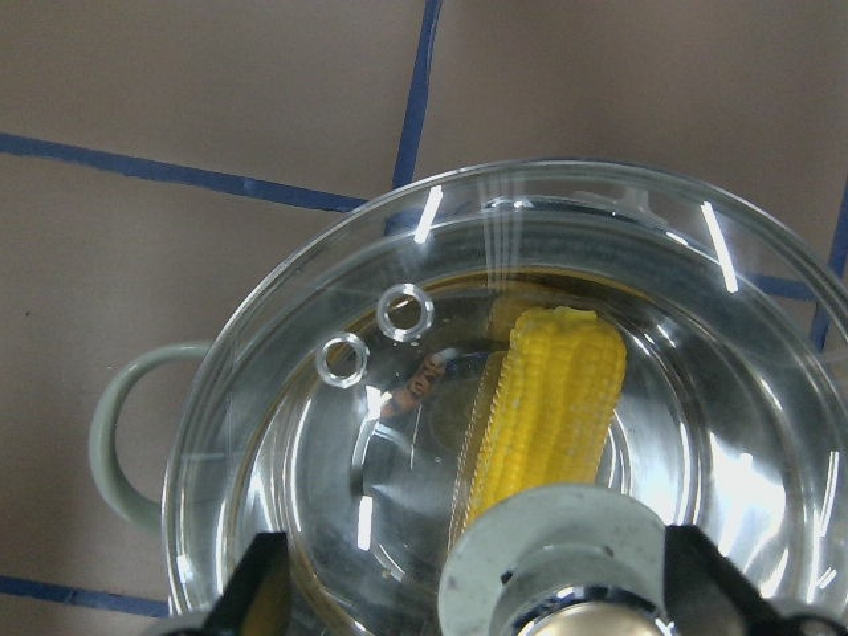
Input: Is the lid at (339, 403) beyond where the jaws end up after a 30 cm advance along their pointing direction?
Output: no
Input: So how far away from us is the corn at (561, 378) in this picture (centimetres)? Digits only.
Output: 24.2
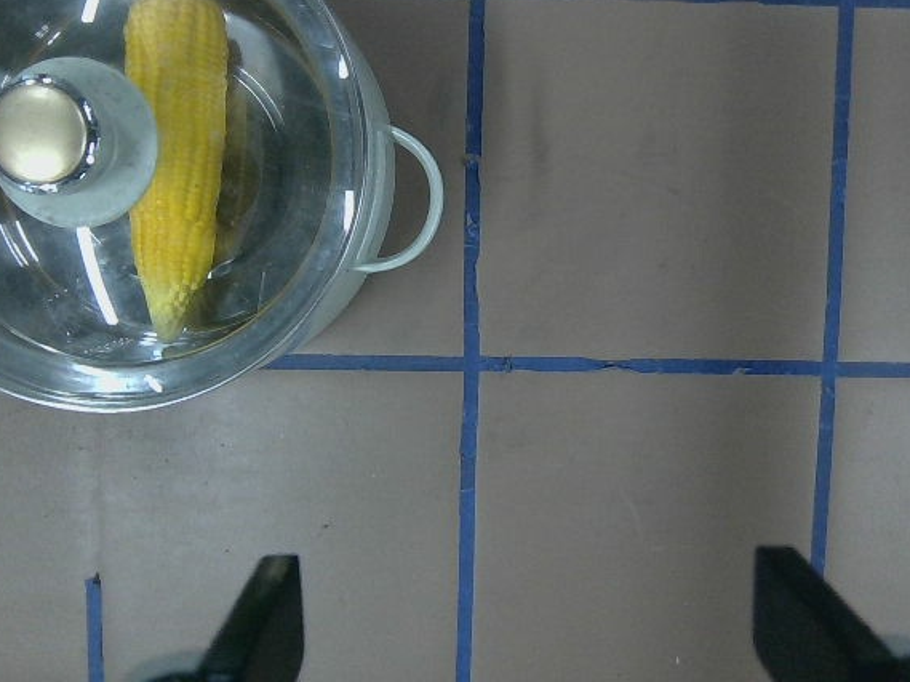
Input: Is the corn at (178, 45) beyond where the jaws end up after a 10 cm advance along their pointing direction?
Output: yes
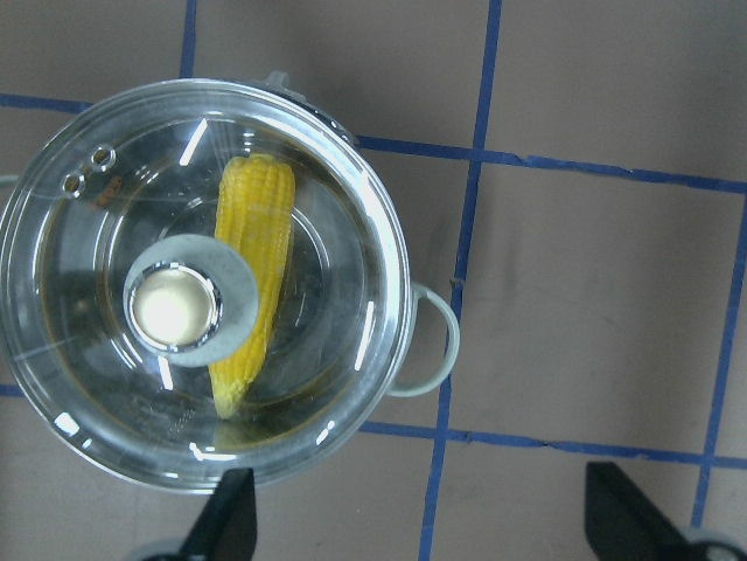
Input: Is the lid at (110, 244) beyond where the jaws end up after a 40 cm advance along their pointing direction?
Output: no
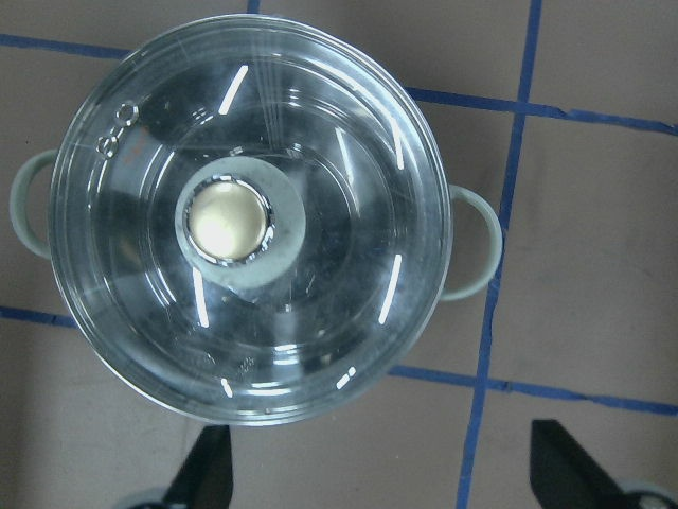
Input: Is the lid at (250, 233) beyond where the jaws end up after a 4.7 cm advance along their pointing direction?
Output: yes
